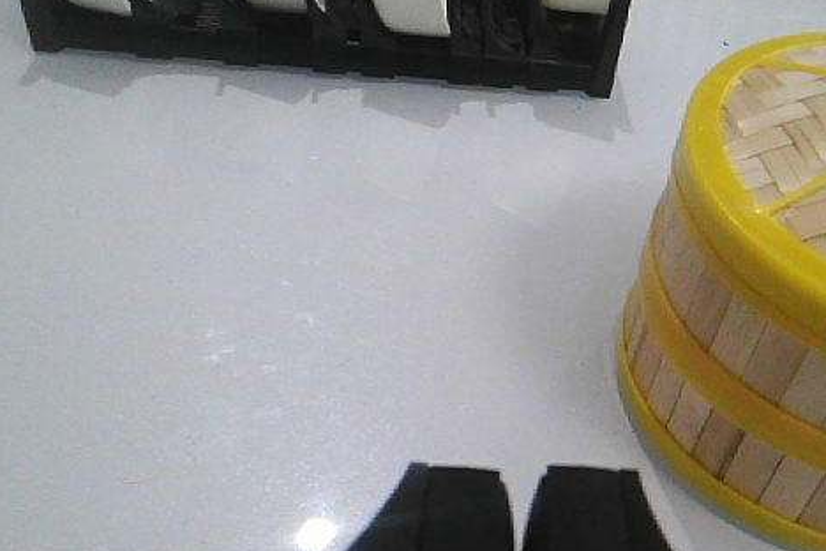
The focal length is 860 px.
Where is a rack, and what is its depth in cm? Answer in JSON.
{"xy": [509, 39], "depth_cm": 64.7}
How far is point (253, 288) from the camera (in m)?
0.462
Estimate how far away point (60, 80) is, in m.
0.573
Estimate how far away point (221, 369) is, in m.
0.420
